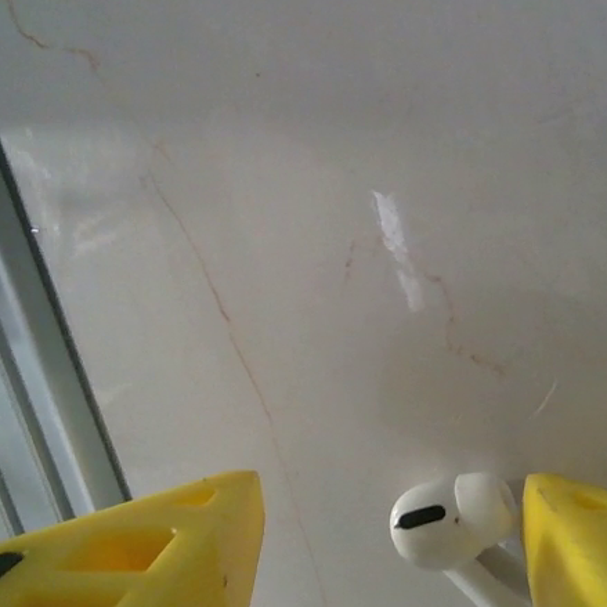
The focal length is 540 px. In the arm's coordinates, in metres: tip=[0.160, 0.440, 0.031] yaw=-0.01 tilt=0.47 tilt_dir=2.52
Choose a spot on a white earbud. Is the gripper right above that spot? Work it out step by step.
White earbud: at (454, 520)
Where the gripper would land: (412, 470)
Error right in the image ~ 0.009 m
Error up in the image ~ -0.005 m
Image right, in the arm's axes = (cos(yaw), sin(yaw)) = (cos(-0.01), sin(-0.01)) = (1.000, -0.010)
Image up, in the arm's axes = (-sin(yaw), cos(yaw)) = (0.010, 1.000)
Move = error right * image right + error up * image up = 0.009 * (1.000, -0.010) + (-0.005) * (0.010, 1.000) = (0.009, -0.005) m
Goal = tip + move = (0.160, 0.440) + (0.009, -0.005) = (0.169, 0.435) m
Distance to move = sqrt(0.009**2 + (-0.005)**2) = 0.010 m
Lined up (within 0.02 m)? 0.010 < 0.02, so yes
